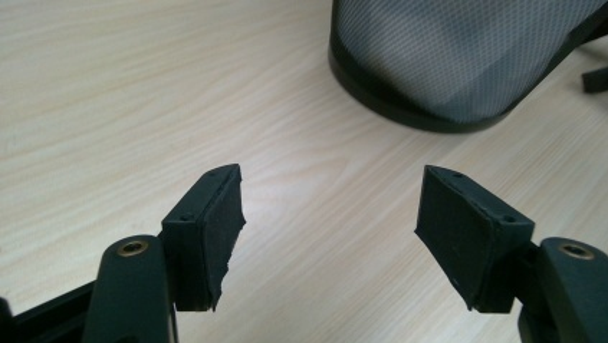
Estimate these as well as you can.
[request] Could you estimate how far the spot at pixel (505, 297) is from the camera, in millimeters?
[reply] 72
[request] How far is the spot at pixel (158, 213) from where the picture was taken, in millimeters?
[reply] 193
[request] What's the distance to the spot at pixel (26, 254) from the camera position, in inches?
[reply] 6.7
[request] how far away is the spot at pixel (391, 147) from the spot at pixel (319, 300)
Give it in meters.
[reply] 0.131
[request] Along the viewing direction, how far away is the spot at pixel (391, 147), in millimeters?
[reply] 245
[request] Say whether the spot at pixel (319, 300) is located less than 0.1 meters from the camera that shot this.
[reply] no
